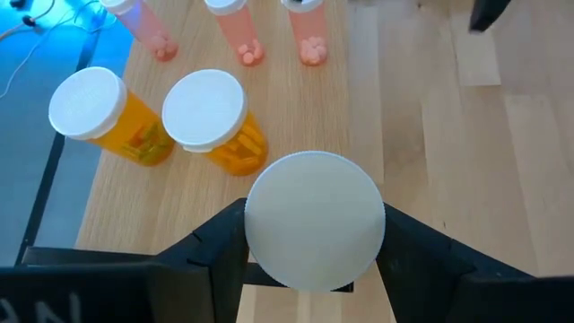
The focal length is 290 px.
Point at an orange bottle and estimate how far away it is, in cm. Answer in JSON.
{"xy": [99, 115], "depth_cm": 16.8}
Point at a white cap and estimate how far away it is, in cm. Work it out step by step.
Pixel: (91, 95)
Endpoints: (60, 132), (116, 75)
Span in pixels = sqrt((116 - 60)^2 + (132 - 75)^2) = 80 px
True span ≈ 4.5 cm
Depth = focal length * true span / span in pixels = 290 * 4.5 / 80 = 16.3 cm
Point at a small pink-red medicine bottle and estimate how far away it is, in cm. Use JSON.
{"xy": [234, 23], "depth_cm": 20.9}
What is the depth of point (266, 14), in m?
0.265
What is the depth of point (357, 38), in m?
0.411
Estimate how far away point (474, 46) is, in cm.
37.4
